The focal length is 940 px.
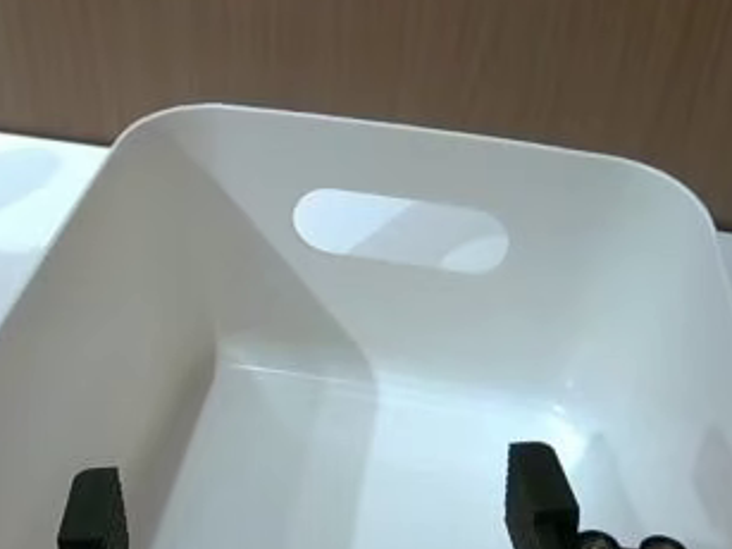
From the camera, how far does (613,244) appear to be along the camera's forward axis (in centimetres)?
34.3

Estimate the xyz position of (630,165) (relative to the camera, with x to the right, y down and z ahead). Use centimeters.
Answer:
(9.0, -3.8, 32.6)

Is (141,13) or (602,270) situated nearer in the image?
(602,270)

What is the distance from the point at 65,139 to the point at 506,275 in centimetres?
28.5

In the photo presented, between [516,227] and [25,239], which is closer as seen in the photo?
[516,227]

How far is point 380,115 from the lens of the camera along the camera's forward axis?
0.482m

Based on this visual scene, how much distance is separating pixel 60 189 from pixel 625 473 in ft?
1.011

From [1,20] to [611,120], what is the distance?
318mm

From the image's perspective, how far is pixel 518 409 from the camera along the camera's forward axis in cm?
38.7

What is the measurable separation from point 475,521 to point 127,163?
179mm

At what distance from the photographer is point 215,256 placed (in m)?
0.368

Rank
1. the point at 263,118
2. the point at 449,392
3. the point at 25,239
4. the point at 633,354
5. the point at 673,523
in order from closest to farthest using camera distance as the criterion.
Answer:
the point at 673,523 < the point at 263,118 < the point at 633,354 < the point at 449,392 < the point at 25,239

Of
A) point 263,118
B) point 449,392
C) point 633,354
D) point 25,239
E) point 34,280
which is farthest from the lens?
point 25,239

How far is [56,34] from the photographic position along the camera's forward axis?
0.474 metres

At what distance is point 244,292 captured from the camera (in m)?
0.383

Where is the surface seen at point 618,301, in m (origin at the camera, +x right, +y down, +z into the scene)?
(0.092, 0.009, 0.353)

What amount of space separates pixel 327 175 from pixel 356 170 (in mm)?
11

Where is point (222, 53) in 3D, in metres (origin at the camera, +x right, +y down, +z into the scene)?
(-0.073, -0.113, 0.469)

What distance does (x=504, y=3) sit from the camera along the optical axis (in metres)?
0.432

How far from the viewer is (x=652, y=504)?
12.96 inches

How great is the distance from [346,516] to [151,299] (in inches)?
4.19

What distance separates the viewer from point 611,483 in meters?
0.360

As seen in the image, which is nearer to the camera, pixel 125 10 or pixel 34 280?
pixel 34 280
